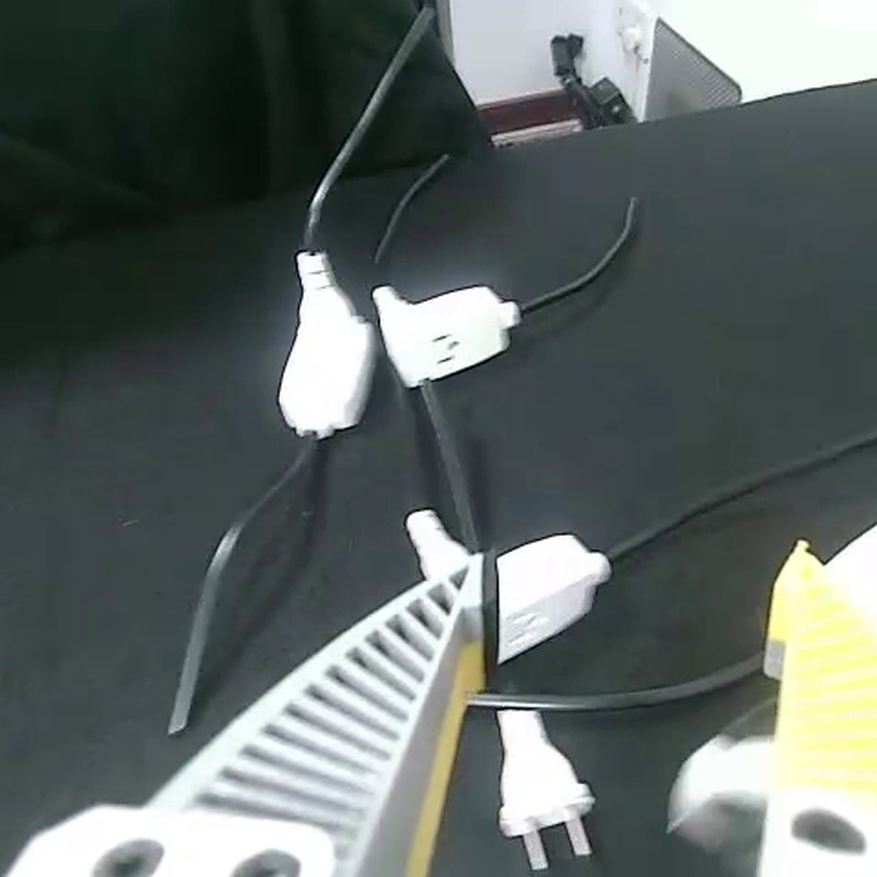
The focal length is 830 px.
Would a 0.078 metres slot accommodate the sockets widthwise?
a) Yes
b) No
a
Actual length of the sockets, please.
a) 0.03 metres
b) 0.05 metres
b
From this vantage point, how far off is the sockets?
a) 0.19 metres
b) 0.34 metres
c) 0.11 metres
b
